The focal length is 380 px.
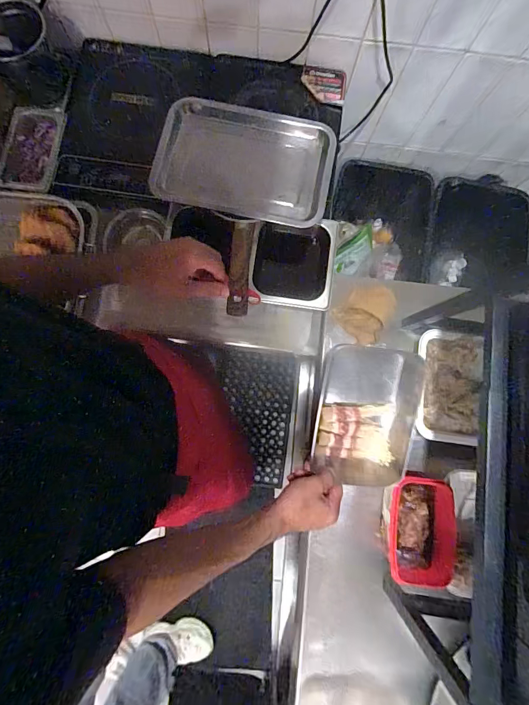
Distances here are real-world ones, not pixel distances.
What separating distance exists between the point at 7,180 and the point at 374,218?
1071mm

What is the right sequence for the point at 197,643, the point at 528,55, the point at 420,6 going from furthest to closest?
1. the point at 197,643
2. the point at 528,55
3. the point at 420,6

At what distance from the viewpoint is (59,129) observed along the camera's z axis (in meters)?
0.742

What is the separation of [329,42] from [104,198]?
1.798ft

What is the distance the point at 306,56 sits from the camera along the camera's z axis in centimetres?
70.8

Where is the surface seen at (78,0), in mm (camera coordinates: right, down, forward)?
(-377, -719, 668)

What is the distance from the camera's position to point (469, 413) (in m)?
0.697

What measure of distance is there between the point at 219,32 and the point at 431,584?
1089 millimetres

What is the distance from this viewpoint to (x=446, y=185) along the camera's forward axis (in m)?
1.081

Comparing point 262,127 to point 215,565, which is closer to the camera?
point 215,565

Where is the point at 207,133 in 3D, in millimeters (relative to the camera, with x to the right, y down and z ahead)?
(-109, -427, 667)

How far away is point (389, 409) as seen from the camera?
0.631 metres

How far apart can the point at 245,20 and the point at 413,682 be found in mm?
1282

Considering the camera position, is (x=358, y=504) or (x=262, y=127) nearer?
(x=262, y=127)

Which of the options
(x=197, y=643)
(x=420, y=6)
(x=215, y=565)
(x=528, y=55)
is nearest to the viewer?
(x=215, y=565)

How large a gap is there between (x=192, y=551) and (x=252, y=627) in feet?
4.292

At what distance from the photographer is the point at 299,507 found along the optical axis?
0.552m

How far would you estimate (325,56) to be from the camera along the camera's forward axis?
0.705 m

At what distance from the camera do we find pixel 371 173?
109.1 centimetres

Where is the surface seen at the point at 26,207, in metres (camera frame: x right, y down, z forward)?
(-0.471, -0.295, 0.707)

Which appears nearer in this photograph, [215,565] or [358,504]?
[215,565]

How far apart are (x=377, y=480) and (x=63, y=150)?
2.861ft

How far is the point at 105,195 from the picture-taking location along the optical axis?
716 mm
